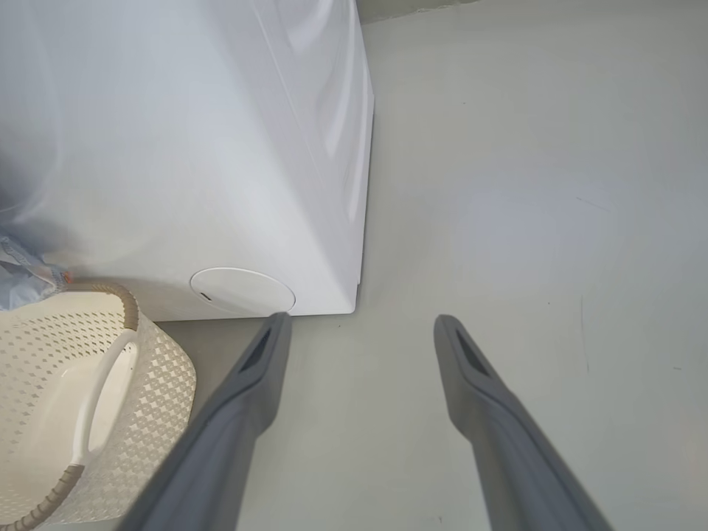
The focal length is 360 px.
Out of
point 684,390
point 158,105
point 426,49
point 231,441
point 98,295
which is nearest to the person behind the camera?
point 231,441

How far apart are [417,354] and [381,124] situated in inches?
14.98

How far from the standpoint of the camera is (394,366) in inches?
14.70

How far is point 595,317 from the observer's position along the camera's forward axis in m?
0.349

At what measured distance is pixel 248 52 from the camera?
184 mm

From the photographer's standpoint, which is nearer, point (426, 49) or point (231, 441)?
point (231, 441)

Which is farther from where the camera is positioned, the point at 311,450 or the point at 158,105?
the point at 311,450

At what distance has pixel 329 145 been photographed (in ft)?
1.068

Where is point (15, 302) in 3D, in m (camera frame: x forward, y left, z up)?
(0.301, 0.293, -0.032)

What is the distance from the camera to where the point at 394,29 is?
0.735 metres

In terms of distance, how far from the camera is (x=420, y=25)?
0.715 metres

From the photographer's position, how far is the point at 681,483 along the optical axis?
26.6 cm

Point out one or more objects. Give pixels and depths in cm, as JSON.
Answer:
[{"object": "machine", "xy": [174, 147], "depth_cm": 21.2}, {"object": "basket", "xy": [152, 397], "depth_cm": 32.6}]

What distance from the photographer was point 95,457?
0.258 meters

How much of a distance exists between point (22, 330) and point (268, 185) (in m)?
0.422

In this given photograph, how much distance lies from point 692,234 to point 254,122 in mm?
444

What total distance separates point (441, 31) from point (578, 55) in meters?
0.257

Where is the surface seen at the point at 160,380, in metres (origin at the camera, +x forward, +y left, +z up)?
(0.340, 0.184, -0.110)
